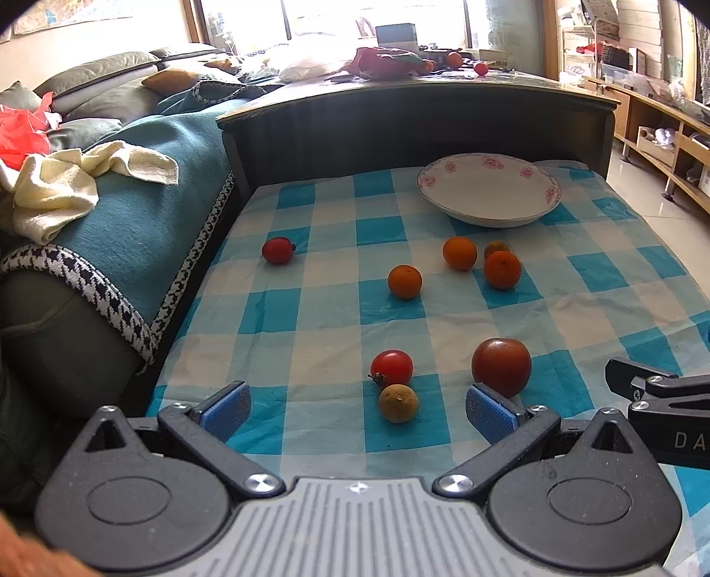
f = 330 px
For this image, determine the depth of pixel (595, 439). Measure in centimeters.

6.8 centimeters

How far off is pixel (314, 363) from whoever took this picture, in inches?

9.8 inches

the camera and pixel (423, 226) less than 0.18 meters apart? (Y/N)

N

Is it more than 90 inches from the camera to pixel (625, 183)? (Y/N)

N

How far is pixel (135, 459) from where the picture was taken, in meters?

0.058 meters

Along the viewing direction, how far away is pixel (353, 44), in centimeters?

76.6 centimeters

